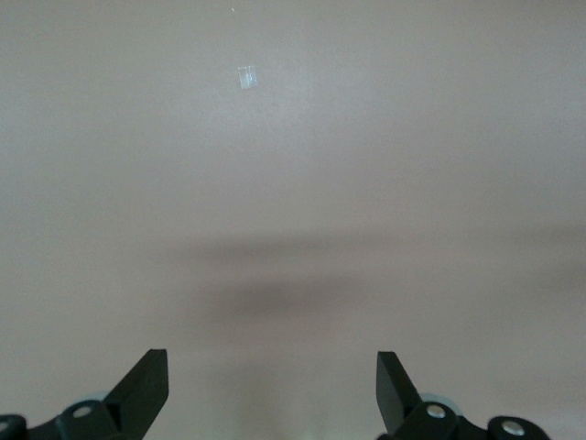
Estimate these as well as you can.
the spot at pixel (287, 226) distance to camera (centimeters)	56
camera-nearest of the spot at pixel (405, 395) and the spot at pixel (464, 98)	spot at pixel (405, 395)
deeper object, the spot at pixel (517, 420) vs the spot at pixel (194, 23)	spot at pixel (194, 23)
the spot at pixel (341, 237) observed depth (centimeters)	57
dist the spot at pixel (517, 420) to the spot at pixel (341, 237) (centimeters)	47
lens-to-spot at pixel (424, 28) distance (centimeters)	51
